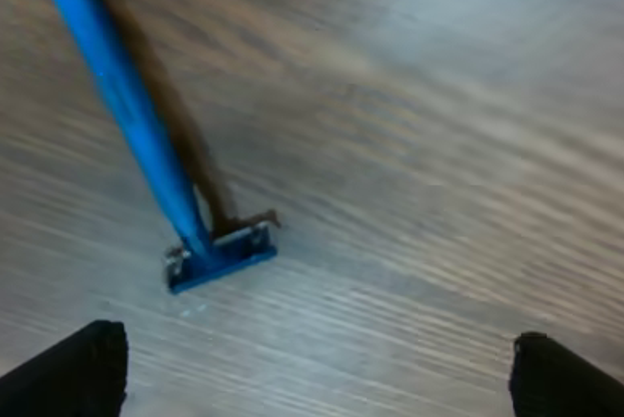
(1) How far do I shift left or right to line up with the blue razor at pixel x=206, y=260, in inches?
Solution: left: 1.4 inches
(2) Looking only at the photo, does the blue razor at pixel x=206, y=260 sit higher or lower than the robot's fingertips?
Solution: higher
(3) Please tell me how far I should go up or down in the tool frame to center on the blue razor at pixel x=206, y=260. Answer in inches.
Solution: down: 1.2 inches
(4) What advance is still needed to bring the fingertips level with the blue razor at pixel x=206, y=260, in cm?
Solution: 6.8 centimetres
